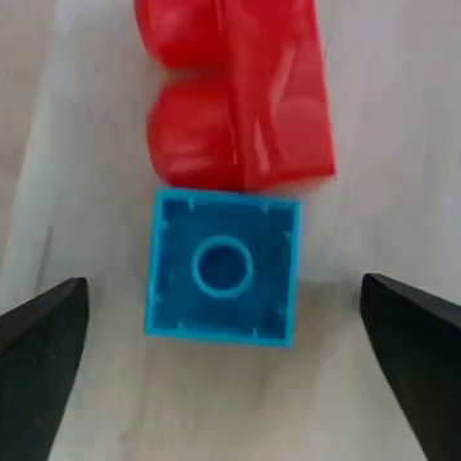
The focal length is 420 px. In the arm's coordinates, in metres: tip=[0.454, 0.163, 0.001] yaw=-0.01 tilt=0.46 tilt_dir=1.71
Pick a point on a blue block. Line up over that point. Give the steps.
Blue block: at (223, 266)
Spot straight below the gripper: (234, 300)
Gap right in the picture ≈ -0.003 m
Gap up in the picture ≈ 0.009 m
Picture right, in the arm's axes = (cos(yaw), sin(yaw)) = (cos(-0.01), sin(-0.01)) = (1.000, -0.010)
Picture up, in the arm's axes = (-sin(yaw), cos(yaw)) = (0.010, 1.000)
Move = gap right × picture right + gap up × picture up = -0.003 × (1.000, -0.010) + 0.009 × (0.010, 1.000) = (-0.003, 0.009) m
Goal = tip + move = (0.454, 0.163) + (-0.003, 0.009) = (0.451, 0.172) m
Length of the move = √((-0.003)² + 0.009²) = 0.009 m
Lined up before the move (within 0.02 m)? 0.009 < 0.02, so yes
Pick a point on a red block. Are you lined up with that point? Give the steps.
Red block: at (234, 88)
Spot straight below the gripper: (234, 300)
Gap right in the picture ≈ 0.001 m
Gap up in the picture ≈ 0.046 m
Picture right, in the arm's axes = (cos(yaw), sin(yaw)) = (cos(-0.01), sin(-0.01)) = (1.000, -0.010)
Picture up, in the arm's axes = (-sin(yaw), cos(yaw)) = (0.010, 1.000)
Move = gap right × picture right + gap up × picture up = 0.001 × (1.000, -0.010) + 0.046 × (0.010, 1.000) = (0.001, 0.046) m
Goal = tip + move = (0.454, 0.163) + (0.001, 0.046) = (0.455, 0.209) m
Length of the move = √(0.001² + 0.046²) = 0.046 m
Lined up (within 0.02 m)? 0.046 ≥ 0.02, so no
